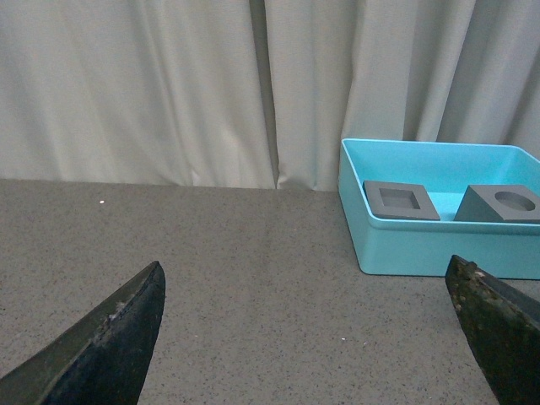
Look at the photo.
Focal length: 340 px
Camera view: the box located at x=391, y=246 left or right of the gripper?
Hmm, right.
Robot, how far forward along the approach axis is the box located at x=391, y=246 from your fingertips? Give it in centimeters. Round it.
Around 27 centimeters forward.
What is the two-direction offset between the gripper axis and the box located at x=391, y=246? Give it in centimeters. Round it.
It's 15 centimeters right and 19 centimeters down in the gripper's frame.
